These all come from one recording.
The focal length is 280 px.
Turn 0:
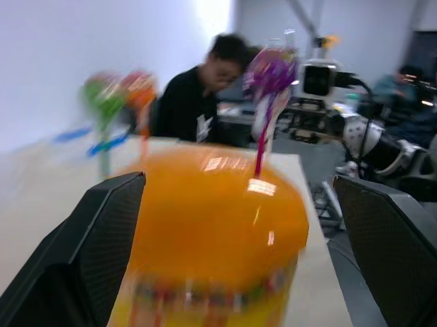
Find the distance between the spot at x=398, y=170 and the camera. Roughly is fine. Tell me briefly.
40 cm.
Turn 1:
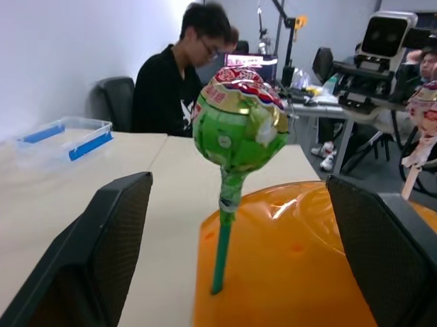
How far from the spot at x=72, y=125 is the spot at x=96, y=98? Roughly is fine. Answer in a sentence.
That's roughly 17 cm.
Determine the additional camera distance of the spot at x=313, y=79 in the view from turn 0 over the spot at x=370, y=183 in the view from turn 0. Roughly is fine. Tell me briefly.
Just about 28 cm.
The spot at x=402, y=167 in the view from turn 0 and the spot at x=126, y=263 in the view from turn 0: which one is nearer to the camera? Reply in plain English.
The spot at x=126, y=263 in the view from turn 0, I think.
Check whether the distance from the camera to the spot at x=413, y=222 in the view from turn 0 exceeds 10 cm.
No.
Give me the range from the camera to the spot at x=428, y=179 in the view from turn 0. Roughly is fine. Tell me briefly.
Looks like 37 cm.
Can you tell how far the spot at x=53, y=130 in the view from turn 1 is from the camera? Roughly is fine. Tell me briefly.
About 70 cm from the camera.
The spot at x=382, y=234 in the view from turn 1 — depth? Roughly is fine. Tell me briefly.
Somewhere near 7 cm.
